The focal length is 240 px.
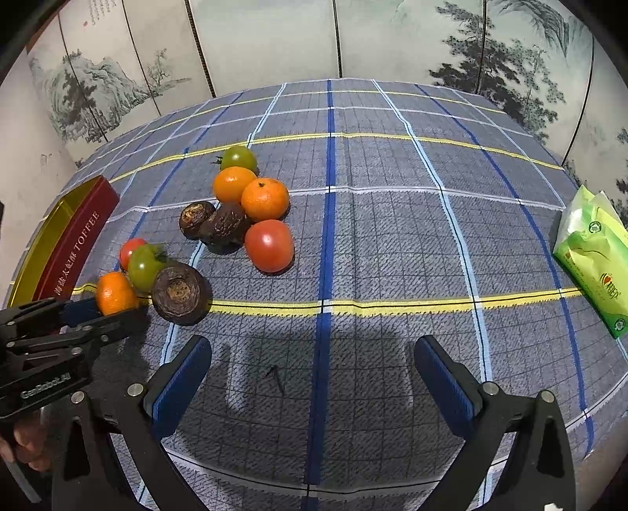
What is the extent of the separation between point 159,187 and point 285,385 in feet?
0.920

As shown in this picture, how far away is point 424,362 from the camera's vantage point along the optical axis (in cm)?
9.3

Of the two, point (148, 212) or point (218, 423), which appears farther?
point (148, 212)

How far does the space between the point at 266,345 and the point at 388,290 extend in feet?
0.270

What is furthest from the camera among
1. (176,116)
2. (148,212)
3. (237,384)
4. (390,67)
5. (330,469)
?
(390,67)

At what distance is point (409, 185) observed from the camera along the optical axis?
0.653 feet

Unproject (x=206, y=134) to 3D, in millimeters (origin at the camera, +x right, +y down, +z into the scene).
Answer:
(-172, -216, 324)

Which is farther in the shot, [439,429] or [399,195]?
[399,195]

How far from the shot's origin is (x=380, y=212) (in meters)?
0.183

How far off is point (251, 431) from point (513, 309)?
0.187 metres

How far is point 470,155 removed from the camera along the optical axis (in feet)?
0.744

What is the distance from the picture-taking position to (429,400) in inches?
4.17

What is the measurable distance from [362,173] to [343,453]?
22.3 cm

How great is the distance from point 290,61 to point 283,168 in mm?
747

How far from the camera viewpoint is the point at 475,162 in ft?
0.718

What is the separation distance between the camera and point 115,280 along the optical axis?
0.432 ft

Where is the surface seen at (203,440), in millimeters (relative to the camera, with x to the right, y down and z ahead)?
(-64, 102, 104)

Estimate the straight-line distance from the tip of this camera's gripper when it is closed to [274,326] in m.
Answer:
0.028

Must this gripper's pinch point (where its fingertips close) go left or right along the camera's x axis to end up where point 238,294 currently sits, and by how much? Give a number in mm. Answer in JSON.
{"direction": "left", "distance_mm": 51}

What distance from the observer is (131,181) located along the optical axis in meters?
0.287

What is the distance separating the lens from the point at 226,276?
166 millimetres

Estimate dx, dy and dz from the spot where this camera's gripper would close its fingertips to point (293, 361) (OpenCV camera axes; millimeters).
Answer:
(-12, 17, 0)

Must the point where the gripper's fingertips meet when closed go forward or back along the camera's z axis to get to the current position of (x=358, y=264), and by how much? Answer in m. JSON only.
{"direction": "forward", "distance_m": 0.031}

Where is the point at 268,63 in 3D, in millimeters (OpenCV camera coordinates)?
(-157, -735, 634)

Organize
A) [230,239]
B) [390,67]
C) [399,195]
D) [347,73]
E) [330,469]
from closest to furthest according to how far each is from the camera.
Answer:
[330,469], [230,239], [399,195], [390,67], [347,73]

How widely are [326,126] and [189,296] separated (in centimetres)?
26.7

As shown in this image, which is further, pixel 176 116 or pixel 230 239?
pixel 176 116
